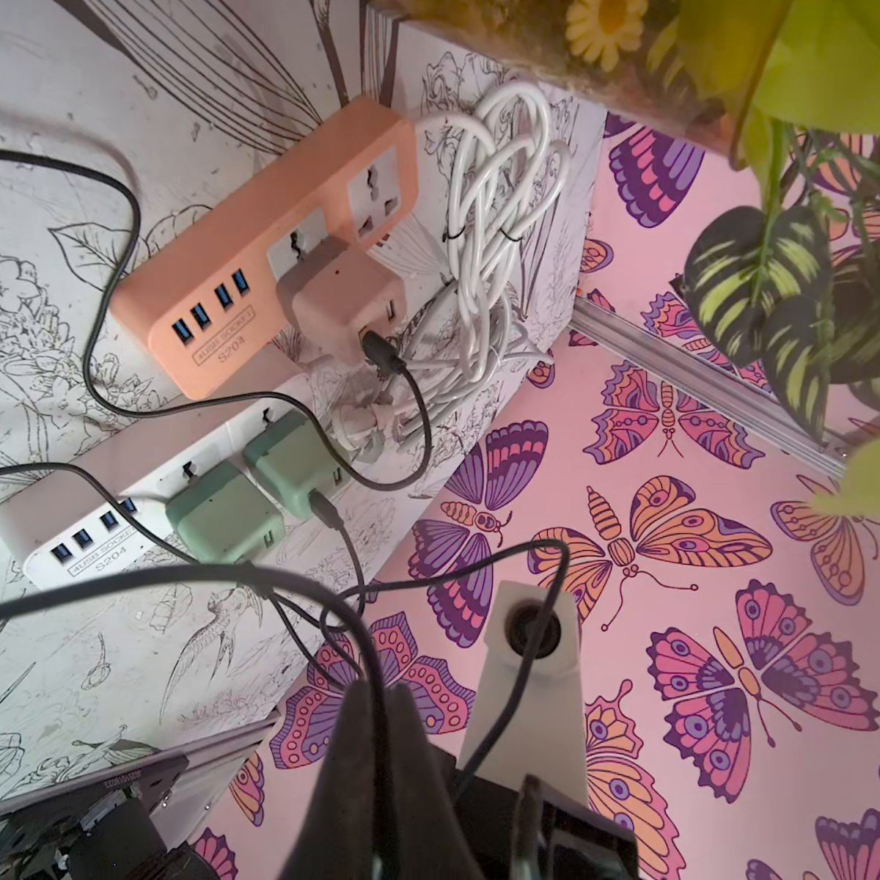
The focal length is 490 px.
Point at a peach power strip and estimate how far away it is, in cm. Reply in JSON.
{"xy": [196, 303], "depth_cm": 20.4}
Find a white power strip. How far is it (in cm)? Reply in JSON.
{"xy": [70, 539], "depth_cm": 21.7}
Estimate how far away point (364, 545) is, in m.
0.60
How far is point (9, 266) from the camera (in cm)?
17.2
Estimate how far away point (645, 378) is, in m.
0.74
